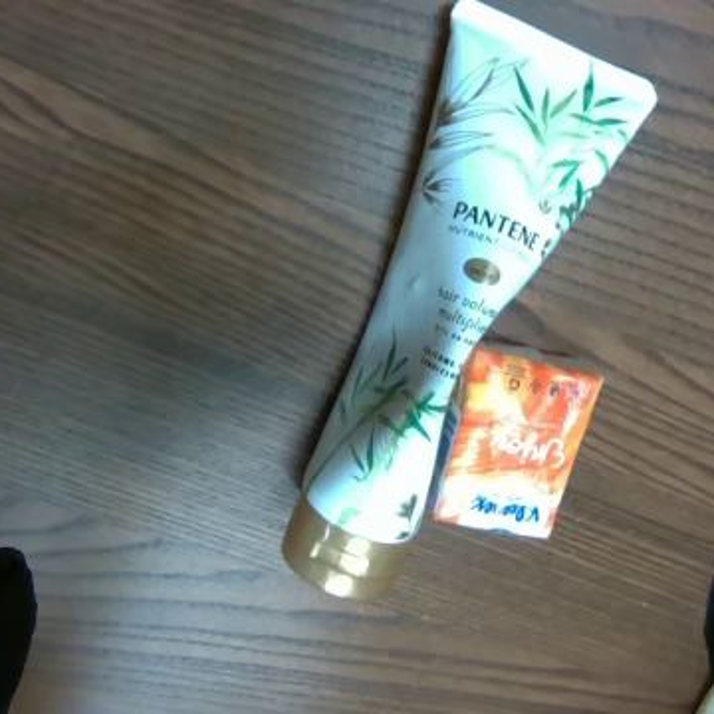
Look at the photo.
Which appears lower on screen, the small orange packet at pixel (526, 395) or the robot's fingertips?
The robot's fingertips.
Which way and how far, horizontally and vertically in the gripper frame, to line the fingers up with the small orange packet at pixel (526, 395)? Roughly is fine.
6 centimeters right; 5 centimeters down.
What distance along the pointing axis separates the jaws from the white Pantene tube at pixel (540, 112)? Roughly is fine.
16 centimeters.
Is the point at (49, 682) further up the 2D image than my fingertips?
No.
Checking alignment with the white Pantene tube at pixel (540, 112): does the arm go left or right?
Right.
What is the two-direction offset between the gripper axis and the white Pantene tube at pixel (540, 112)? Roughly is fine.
6 centimeters right; 5 centimeters up.
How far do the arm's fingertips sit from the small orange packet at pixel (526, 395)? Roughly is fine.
17 centimeters.
